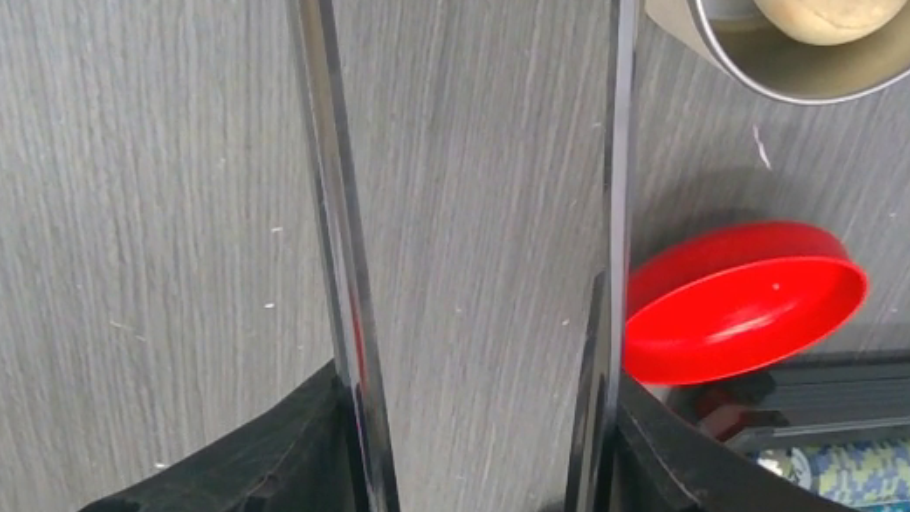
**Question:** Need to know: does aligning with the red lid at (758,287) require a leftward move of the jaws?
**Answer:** Nope

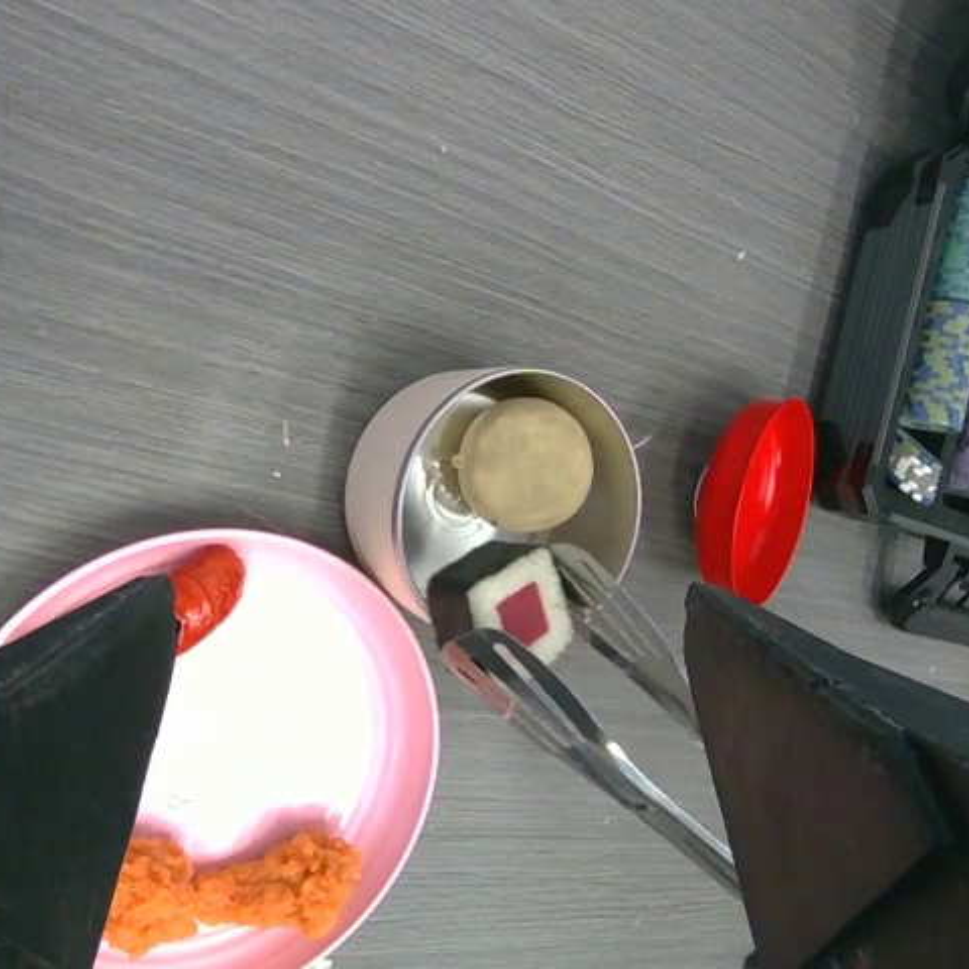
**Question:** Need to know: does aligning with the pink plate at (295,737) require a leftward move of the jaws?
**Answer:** Yep

